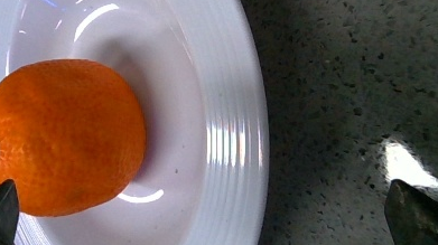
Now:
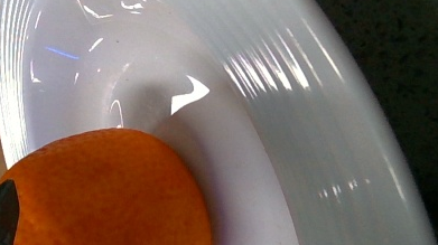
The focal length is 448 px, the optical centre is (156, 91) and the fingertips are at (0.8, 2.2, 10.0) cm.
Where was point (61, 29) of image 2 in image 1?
out of view
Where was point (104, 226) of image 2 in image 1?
[78, 106]
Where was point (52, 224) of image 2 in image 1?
[45, 97]
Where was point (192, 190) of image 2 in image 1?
[137, 102]
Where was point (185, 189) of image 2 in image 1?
[133, 99]
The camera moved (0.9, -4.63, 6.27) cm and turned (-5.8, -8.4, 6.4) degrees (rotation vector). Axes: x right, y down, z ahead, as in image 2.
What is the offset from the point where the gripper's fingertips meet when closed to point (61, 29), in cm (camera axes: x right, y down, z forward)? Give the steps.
In image 1: out of view, so can't triangulate
Estimated depth ≈ 16.7 cm
Right of the camera = (x - centre x) * depth / focal length = (61 - 156) * 16.7 / 448 = -3.5 cm
Down from the camera = (y - centre y) * depth / focal length = (29 - 91) * 16.7 / 448 = -2.3 cm
Offset = (right, down, depth) - fingertips = (-3.5, -2.3, 16.7) - (0.8, 2.2, 10.0) = (-4.3, -4.5, 6.7) cm
Between the fingers? no
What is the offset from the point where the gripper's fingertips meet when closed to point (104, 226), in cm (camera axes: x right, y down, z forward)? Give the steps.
In image 1: (78, 106)
Lens distortion: small
Corrected for the turn = (78, 106) rotated by (5.8, 8.4, -6.4) degrees = (144, 66)
Parallax in y = 66 - 226 = -160 px
Pixels from centre = 66 - 91 = -25 px
Depth = (focal length * move down - pixels from centre * move ahead) / parallax = (448 * (-4.63) - (-25) * 6.27) / (-160) = (-2074.24 - (-156.75)) / (-160) = -1917.49 / (-160) = 12.0 cm
Right of the camera = (x - centre x) * depth / focal length = (104 - 156) * 12.0 / 448 = -1.4 cm
Down from the camera = (y - centre y) * depth / focal length = (226 - 91) * 12.0 / 448 = 3.6 cm
Offset = (right, down, depth) - fingertips = (-1.4, 3.6, 12.0) - (0.8, 2.2, 10.0) = (-2.2, 1.4, 2.0) cm
Between the fingers? no
